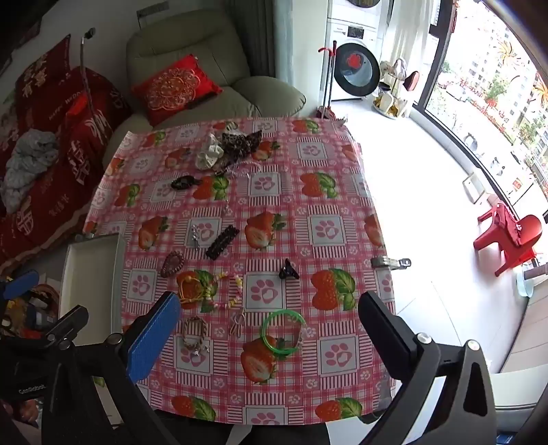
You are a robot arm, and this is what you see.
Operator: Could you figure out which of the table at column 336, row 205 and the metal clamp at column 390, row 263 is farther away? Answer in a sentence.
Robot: From the camera's viewpoint, the farther of the table at column 336, row 205 and the metal clamp at column 390, row 263 is the table.
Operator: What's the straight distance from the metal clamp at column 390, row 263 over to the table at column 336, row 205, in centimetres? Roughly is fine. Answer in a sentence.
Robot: The distance of the metal clamp at column 390, row 263 from the table at column 336, row 205 is about 17 cm.
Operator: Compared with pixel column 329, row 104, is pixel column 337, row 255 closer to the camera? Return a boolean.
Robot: True
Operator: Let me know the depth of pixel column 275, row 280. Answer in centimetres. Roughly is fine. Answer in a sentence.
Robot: By my estimate, pixel column 275, row 280 is 37 cm from the camera.
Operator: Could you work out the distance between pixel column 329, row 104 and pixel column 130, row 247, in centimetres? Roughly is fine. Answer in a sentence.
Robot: As the crow flies, pixel column 329, row 104 to pixel column 130, row 247 is 148 cm.
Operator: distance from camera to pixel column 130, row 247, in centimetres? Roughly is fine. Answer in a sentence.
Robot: From the viewpoint of this photo, pixel column 130, row 247 is 41 cm away.
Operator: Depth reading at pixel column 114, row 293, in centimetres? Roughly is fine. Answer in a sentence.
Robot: In camera coordinates, pixel column 114, row 293 has a depth of 33 cm.
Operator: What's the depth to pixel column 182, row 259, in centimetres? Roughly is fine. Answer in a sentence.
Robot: The photo places pixel column 182, row 259 at a depth of 39 cm.
